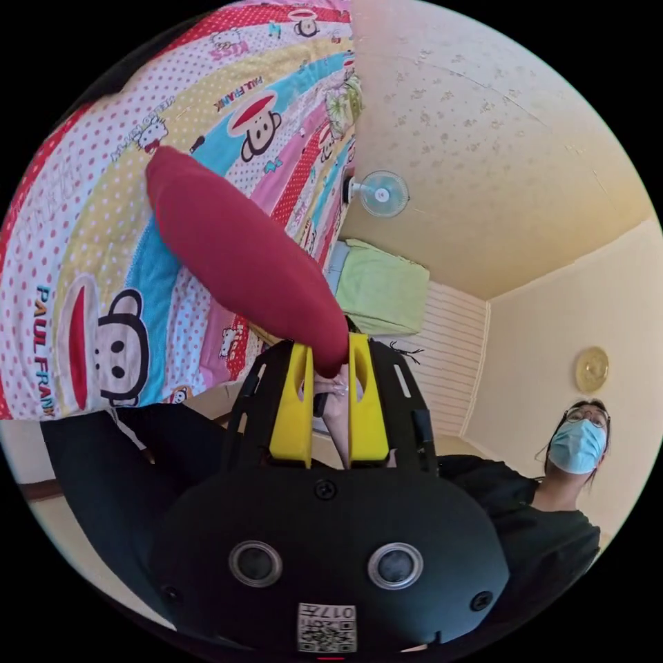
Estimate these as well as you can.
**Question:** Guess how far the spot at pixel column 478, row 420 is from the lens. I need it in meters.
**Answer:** 2.10

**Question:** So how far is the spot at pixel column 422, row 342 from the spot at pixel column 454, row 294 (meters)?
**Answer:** 0.89

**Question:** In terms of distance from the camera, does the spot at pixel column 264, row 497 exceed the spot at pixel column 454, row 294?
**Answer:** No

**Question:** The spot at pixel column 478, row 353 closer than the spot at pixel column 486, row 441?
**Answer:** No

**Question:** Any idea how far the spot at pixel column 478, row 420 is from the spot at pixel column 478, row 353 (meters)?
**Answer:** 0.95

